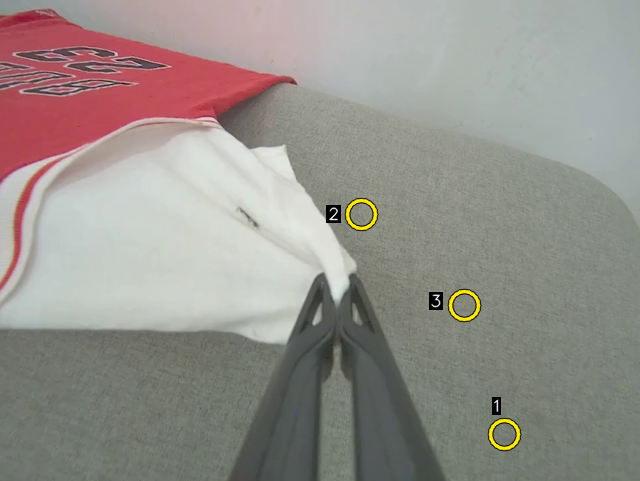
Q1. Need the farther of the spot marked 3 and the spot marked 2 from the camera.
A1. The spot marked 2.

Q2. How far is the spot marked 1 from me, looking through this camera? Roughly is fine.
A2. 18 cm.

